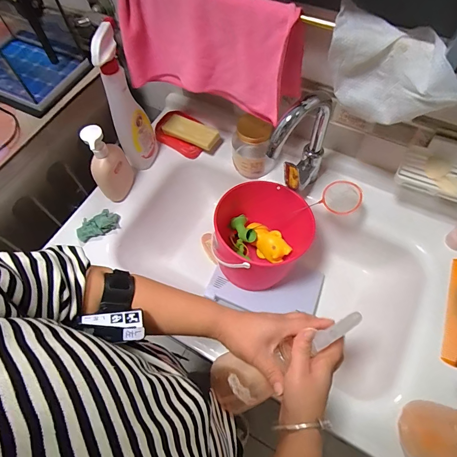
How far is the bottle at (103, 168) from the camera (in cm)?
65.3
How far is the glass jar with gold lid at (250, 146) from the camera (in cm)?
70.7
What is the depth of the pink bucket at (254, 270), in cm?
67.5
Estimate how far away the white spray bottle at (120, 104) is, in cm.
63.9
